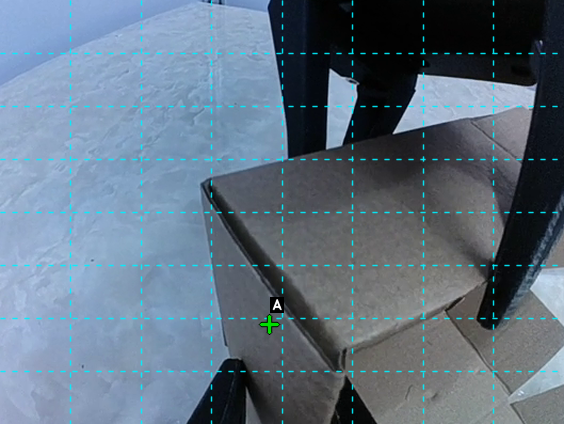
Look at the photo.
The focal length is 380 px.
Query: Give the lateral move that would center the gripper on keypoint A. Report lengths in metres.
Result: Should be 0.002 m left.
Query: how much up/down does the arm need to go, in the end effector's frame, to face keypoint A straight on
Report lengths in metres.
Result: Looks like 0.029 m up.
